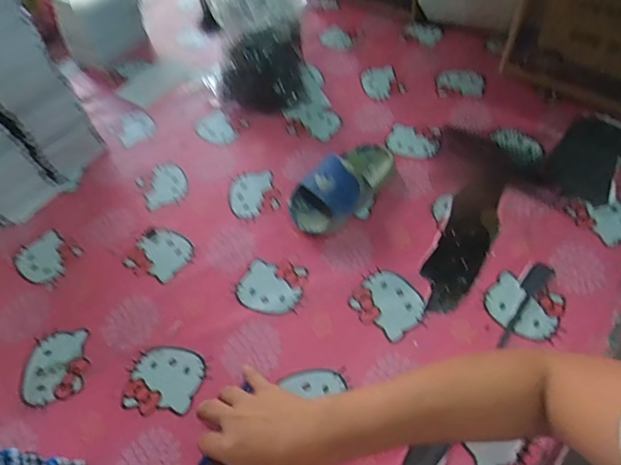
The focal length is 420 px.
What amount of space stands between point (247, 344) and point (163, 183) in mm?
294

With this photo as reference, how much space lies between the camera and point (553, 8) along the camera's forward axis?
60.5cm

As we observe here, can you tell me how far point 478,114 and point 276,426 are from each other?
0.56 metres

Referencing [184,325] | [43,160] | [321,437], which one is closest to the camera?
[321,437]

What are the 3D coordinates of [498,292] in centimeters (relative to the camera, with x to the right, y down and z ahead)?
(21.9, 7.0, 48.8)

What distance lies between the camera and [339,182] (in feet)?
1.78

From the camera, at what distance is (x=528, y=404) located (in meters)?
0.31

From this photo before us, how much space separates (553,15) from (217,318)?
0.63 meters

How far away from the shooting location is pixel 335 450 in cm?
32.3

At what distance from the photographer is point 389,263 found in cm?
51.7

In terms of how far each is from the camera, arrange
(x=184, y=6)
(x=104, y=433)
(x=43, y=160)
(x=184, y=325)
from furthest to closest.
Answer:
(x=184, y=6), (x=43, y=160), (x=184, y=325), (x=104, y=433)

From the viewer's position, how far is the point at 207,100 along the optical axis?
2.374 ft

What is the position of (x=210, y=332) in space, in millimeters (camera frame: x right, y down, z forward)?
(-117, 116, 487)

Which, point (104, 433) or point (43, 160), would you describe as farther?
point (43, 160)

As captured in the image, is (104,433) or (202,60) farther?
(202,60)

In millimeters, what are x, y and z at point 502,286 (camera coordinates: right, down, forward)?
(226, 63, 491)

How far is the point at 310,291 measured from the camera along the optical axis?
1.667 feet

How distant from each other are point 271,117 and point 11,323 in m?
0.47

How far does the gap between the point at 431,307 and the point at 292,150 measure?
12.69 inches

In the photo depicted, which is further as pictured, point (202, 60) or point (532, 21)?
point (202, 60)

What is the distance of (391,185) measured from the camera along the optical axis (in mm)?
590

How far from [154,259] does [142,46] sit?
532mm

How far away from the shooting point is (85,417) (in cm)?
44.2
